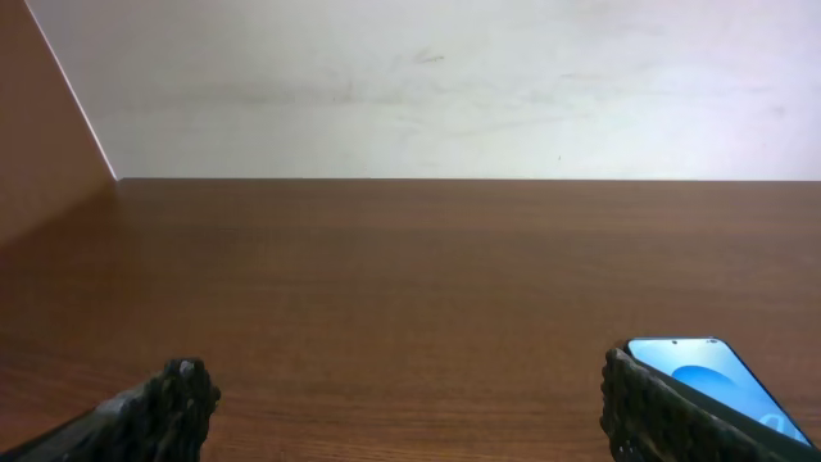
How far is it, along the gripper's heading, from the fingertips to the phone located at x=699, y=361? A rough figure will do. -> I'd say 16 centimetres.
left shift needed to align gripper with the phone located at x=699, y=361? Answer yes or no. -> No.
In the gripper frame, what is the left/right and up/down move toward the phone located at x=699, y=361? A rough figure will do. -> The gripper should go 21 centimetres right and 14 centimetres down.
